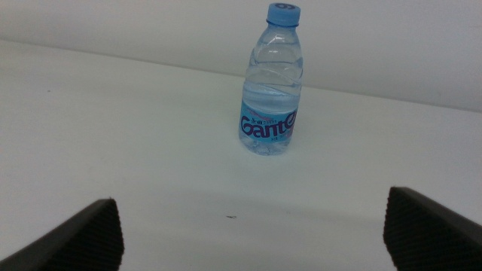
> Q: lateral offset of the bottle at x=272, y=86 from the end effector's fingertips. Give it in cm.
2.5 cm right.
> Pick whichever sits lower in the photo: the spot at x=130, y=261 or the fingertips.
The spot at x=130, y=261.
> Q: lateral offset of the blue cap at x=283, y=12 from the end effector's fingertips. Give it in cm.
3.1 cm right.
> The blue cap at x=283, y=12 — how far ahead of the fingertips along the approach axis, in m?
0.223 m.
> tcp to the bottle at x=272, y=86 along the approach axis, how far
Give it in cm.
23.9 cm.
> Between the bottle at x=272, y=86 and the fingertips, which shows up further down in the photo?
The fingertips.
